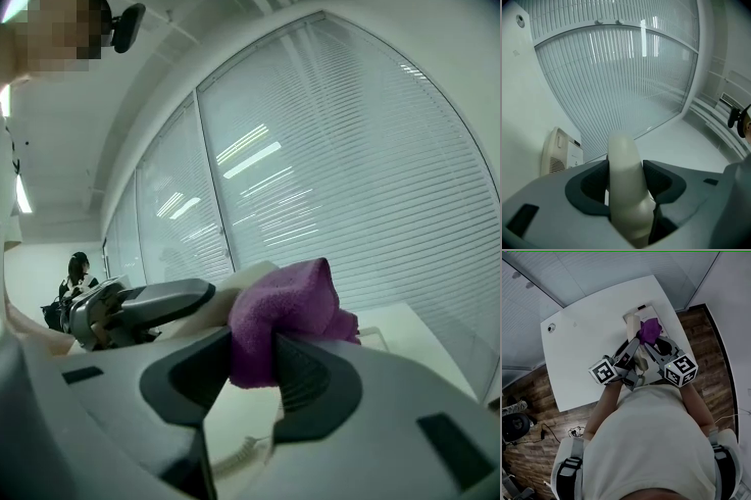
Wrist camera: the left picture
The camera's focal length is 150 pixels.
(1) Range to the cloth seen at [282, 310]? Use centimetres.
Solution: Roughly 9.6 centimetres.
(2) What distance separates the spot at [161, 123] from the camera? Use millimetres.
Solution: That's 1053 millimetres.
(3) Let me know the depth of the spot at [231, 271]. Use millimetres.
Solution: It's 714 millimetres away.
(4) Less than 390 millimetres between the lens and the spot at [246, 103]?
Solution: No.
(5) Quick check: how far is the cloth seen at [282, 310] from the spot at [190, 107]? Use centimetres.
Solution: About 144.1 centimetres, straight-line.
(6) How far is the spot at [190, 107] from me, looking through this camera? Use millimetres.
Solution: 867 millimetres from the camera.
